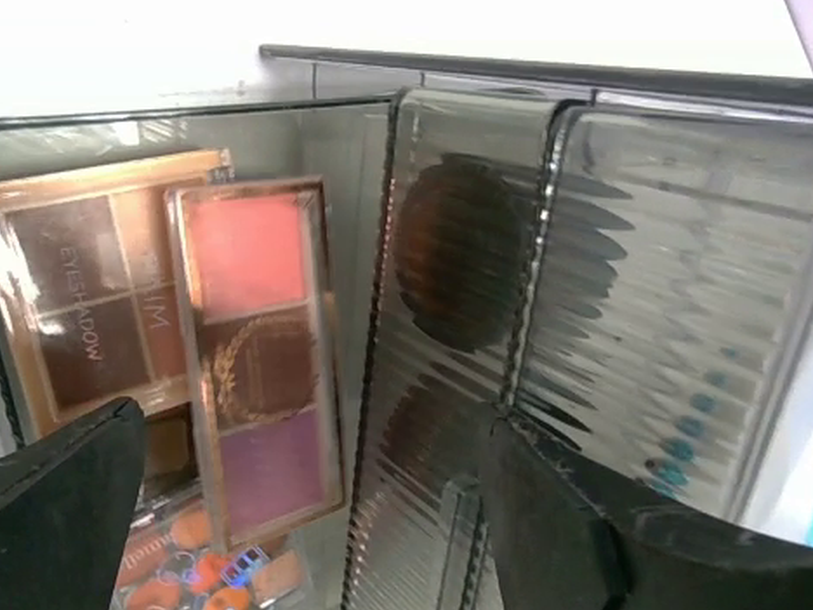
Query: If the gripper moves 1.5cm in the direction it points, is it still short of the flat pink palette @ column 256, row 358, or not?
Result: Yep
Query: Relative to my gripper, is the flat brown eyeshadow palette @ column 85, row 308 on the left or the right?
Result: left
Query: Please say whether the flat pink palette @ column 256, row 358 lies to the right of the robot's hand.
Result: Nope
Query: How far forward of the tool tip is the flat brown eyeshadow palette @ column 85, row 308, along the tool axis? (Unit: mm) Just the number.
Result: 35
